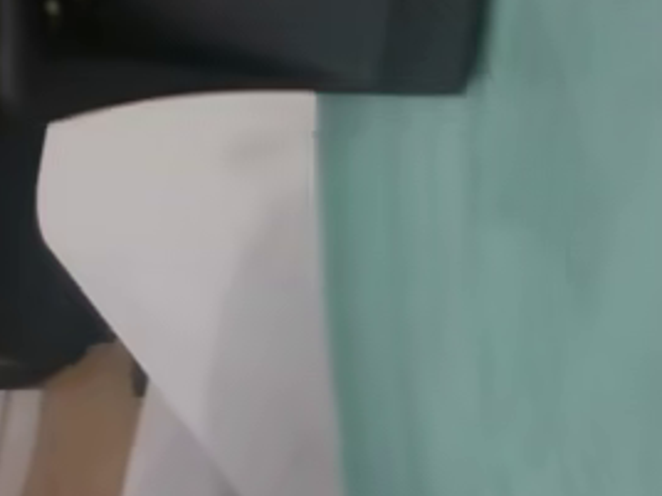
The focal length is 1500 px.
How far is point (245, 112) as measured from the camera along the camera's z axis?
591 mm

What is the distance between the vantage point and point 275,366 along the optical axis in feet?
1.853

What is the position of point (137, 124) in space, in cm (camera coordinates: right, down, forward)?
(-8.8, -5.6, 67.8)

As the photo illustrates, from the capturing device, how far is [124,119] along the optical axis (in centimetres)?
69.1

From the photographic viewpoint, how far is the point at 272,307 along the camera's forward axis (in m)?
0.566

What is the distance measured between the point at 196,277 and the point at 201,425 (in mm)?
61

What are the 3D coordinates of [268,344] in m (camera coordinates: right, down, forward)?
(-0.024, 0.037, 0.569)

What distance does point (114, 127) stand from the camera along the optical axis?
0.699 metres

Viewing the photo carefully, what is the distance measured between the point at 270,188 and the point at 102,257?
0.538 feet

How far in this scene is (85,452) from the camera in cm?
109.1

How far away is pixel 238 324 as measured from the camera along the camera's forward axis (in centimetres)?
59.1

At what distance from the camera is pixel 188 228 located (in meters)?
0.630

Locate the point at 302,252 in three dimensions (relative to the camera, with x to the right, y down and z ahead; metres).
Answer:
(-0.010, 0.002, 0.550)

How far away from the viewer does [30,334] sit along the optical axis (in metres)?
1.059
